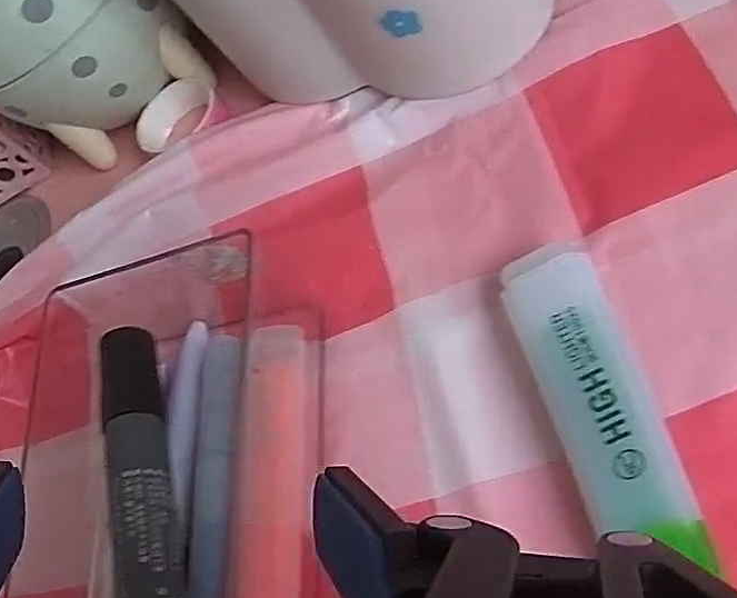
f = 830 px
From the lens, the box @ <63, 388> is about twenty-seven centimetres away.
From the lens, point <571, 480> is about nineteen centimetres away.
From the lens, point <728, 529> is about seventeen centimetres away.
